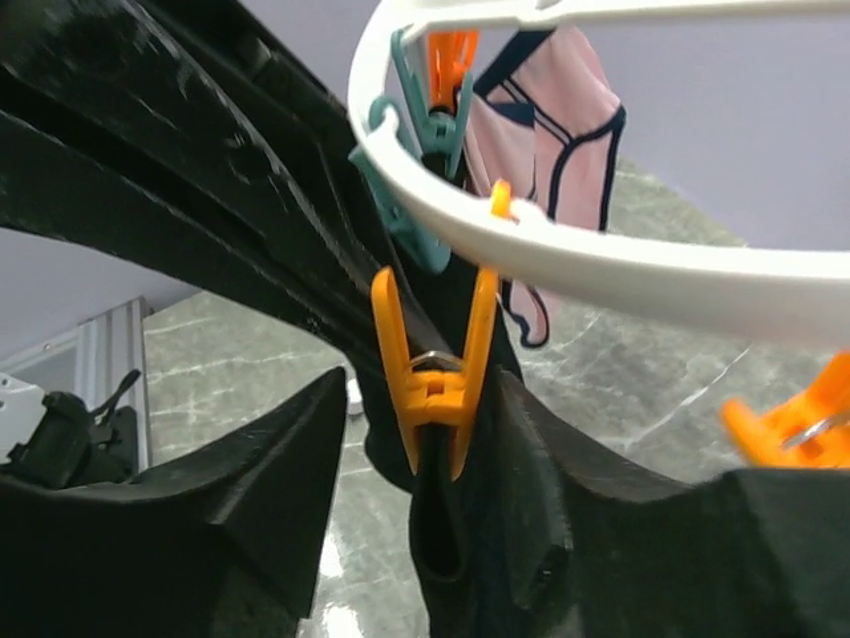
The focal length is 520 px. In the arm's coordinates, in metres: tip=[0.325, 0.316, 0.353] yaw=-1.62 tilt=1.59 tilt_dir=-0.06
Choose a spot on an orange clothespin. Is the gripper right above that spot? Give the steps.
Orange clothespin: pixel (432, 379)
Where the gripper would land: (416, 381)
Gap right in the picture: about 0.009 m
Gap up in the picture: about -0.013 m
Picture right, in the arm's axes = (cos(yaw), sin(yaw)) = (cos(-1.62), sin(-1.62)) = (-0.049, -0.999)
Picture up, in the arm's axes = (-sin(yaw), cos(yaw)) = (0.999, -0.049)
Move = gap right * picture right + gap up * picture up = 0.009 * (-0.049, -0.999) + (-0.013) * (0.999, -0.049) = (-0.013, -0.008) m
Goal = tip + move = (0.325, 0.316) + (-0.013, -0.008) = (0.312, 0.308) m
Distance to move = sqrt((-0.013)^2 + (-0.008)^2) = 0.015 m
Lined up (within 0.02 m)? 0.015 < 0.02, so yes
